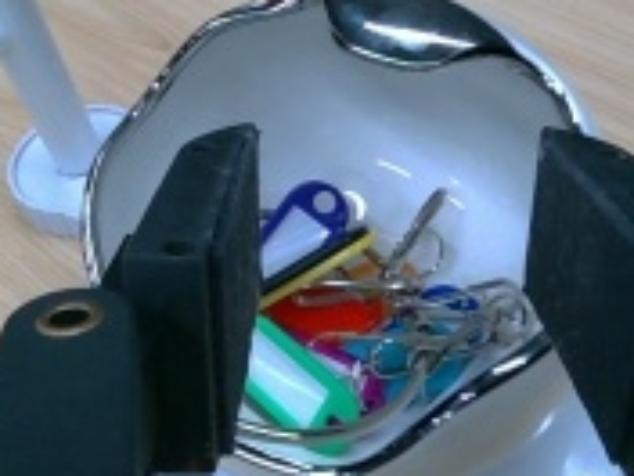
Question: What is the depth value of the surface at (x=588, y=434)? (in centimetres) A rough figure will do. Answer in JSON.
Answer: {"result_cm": 22}

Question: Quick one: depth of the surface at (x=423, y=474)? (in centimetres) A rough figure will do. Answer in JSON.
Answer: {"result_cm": 17}

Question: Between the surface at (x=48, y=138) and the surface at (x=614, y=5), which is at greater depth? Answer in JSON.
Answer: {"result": "surface at (x=614, y=5)"}

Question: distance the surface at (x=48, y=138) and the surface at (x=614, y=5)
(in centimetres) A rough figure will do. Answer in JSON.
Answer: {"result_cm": 25}

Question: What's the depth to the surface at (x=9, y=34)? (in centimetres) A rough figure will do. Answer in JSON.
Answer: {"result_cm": 25}

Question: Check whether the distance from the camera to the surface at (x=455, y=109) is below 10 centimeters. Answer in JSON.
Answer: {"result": false}

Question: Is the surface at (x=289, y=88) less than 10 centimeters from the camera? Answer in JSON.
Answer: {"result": false}

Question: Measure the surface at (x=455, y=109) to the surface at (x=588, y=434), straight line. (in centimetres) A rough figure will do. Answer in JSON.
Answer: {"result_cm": 10}

